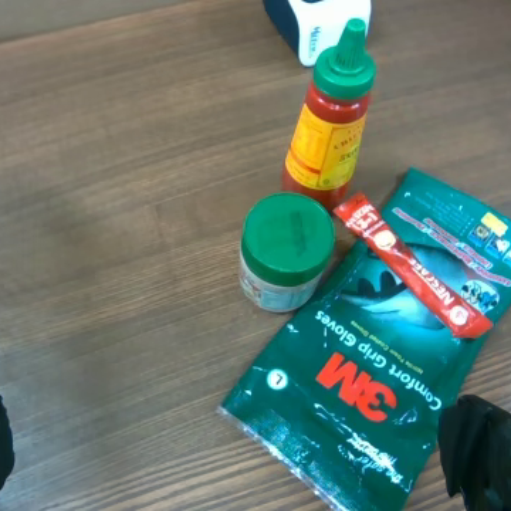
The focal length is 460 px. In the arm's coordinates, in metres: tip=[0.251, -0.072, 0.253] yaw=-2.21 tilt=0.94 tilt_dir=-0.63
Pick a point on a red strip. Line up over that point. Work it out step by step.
Red strip: at (460, 317)
Spot straight below the gripper: (233, 474)
Gap right in the picture ≈ 0.182 m
Gap up in the picture ≈ 0.115 m
Picture right, in the arm's axes = (cos(yaw), sin(yaw)) = (cos(-2.21), sin(-2.21)) = (-0.597, -0.803)
Picture up, in the arm's axes = (-sin(yaw), cos(yaw)) = (0.803, -0.597)
Move = gap right × picture right + gap up × picture up = 0.182 × (-0.597, -0.803) + 0.115 × (0.803, -0.597) = (-0.016, -0.215) m
Target = tip + move = (0.251, -0.072) + (-0.016, -0.215) = (0.235, -0.287) m
Length of the move = √((-0.016)² + (-0.215)²) = 0.216 m
Lined up to begin with (within 0.02 m)? 0.216 ≥ 0.02, so no
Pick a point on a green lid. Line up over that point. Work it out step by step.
Green lid: at (290, 232)
Spot straight below the gripper: (233, 474)
Gap right in the picture ≈ 0.039 m
Gap up in the picture ≈ 0.152 m
Picture right, in the arm's axes = (cos(yaw), sin(yaw)) = (cos(-2.21), sin(-2.21)) = (-0.597, -0.803)
Picture up, in the arm's axes = (-sin(yaw), cos(yaw)) = (0.803, -0.597)
Move = gap right × picture right + gap up × picture up = 0.039 × (-0.597, -0.803) + 0.152 × (0.803, -0.597) = (0.099, -0.122) m
Target = tip + move = (0.251, -0.072) + (0.099, -0.122) = (0.350, -0.194) m
Length of the move = √(0.099² + (-0.122)²) = 0.157 m
Lined up to begin with (within 0.02 m)? 0.157 ≥ 0.02, so no
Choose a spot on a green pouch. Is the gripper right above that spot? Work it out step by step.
Green pouch: at (339, 396)
Spot straight below the gripper: (233, 474)
Gap right in the picture ≈ 0.078 m
Gap up in the picture ≈ 0.052 m
Picture right, in the arm's axes = (cos(yaw), sin(yaw)) = (cos(-2.21), sin(-2.21)) = (-0.597, -0.803)
Picture up, in the arm's axes = (-sin(yaw), cos(yaw)) = (0.803, -0.597)
Move = gap right × picture right + gap up × picture up = 0.078 × (-0.597, -0.803) + 0.052 × (0.803, -0.597) = (-0.005, -0.094) m
Target = tip + move = (0.251, -0.072) + (-0.005, -0.094) = (0.246, -0.166) m
Length of the move = √((-0.005)² + (-0.094)²) = 0.094 m
Lined up (within 0.02 m)? 0.094 ≥ 0.02, so no
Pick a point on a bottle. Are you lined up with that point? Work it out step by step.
Bottle: at (321, 158)
Spot straight below the gripper: (233, 474)
Gap right in the picture ≈ 0.066 m
Gap up in the picture ≈ 0.220 m
Picture right, in the arm's axes = (cos(yaw), sin(yaw)) = (cos(-2.21), sin(-2.21)) = (-0.597, -0.803)
Picture up, in the arm's axes = (-sin(yaw), cos(yaw)) = (0.803, -0.597)
Move = gap right × picture right + gap up × picture up = 0.066 × (-0.597, -0.803) + 0.220 × (0.803, -0.597) = (0.137, -0.184) m
Target = tip + move = (0.251, -0.072) + (0.137, -0.184) = (0.388, -0.256) m
Length of the move = √(0.137² + (-0.184)²) = 0.229 m
Lined up (within 0.02 m)? 0.229 ≥ 0.02, so no
